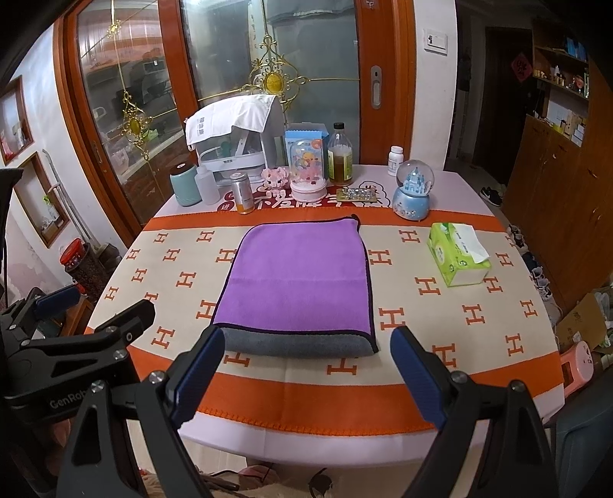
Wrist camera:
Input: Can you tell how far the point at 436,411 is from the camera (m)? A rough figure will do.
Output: around 0.07 m
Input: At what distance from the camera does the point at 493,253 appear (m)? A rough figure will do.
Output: around 0.47 m
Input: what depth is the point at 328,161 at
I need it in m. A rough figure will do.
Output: around 0.68 m
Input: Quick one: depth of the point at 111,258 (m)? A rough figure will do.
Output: around 1.29 m
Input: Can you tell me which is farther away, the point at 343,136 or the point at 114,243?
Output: the point at 114,243
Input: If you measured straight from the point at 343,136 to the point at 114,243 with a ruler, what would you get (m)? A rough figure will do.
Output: around 1.62 m
